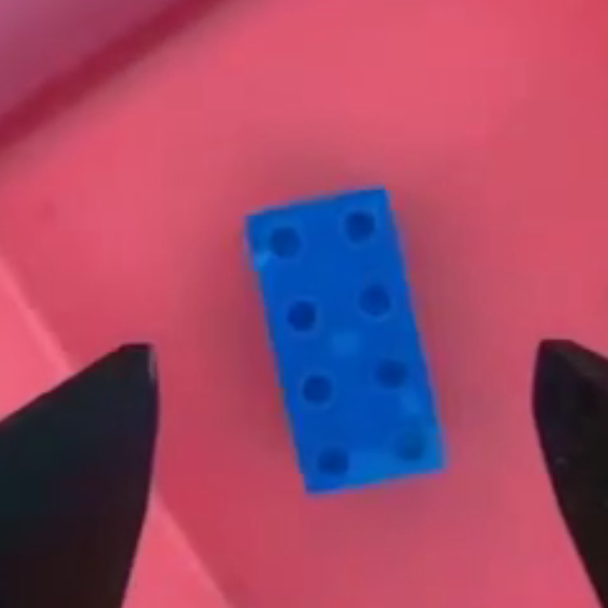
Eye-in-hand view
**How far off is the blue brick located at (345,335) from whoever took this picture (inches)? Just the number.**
7

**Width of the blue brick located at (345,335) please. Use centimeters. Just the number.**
3

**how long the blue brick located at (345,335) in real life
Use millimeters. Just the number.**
61

